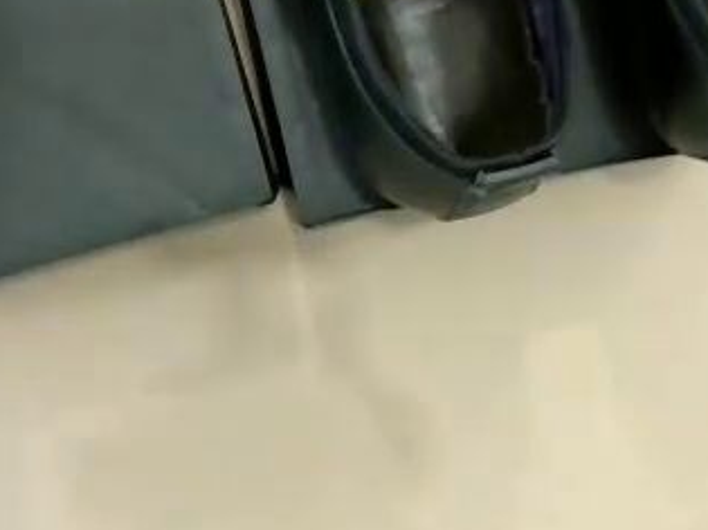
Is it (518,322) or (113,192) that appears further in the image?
(518,322)

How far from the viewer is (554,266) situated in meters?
0.386

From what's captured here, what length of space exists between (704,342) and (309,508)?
0.707 ft

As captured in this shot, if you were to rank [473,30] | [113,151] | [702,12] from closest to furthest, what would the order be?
1. [702,12]
2. [473,30]
3. [113,151]

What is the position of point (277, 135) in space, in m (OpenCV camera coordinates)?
(-0.030, -0.052, 0.324)

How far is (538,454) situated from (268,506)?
0.132 m

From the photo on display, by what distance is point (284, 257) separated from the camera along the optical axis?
379 millimetres

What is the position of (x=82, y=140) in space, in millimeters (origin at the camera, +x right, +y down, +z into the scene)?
(-105, -51, 305)

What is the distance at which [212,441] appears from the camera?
1.216 ft

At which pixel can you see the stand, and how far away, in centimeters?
[68,30], 29.9 centimeters

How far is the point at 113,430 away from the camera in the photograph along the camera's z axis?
0.368 metres

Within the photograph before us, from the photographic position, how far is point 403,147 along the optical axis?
238 mm

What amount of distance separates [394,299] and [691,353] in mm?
154

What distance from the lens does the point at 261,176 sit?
315 mm

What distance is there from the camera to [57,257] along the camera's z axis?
0.310 m

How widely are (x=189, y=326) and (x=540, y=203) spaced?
17.7cm

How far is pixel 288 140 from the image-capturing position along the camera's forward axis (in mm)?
313

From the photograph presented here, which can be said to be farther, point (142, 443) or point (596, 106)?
point (142, 443)
